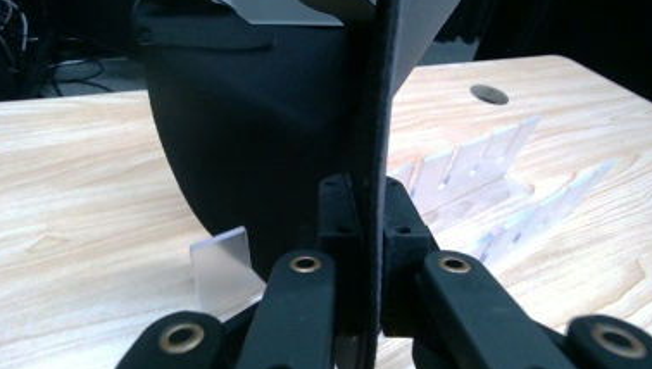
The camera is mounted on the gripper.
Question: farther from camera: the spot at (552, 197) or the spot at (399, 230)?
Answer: spot at (552, 197)

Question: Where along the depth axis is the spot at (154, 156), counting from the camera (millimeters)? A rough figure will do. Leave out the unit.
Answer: 305

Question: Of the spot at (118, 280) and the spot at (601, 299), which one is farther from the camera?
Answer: spot at (601, 299)

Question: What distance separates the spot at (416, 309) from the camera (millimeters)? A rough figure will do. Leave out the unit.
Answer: 79

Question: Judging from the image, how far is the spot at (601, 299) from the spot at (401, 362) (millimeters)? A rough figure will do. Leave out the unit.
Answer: 164

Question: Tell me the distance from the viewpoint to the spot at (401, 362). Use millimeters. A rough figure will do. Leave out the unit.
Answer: 213

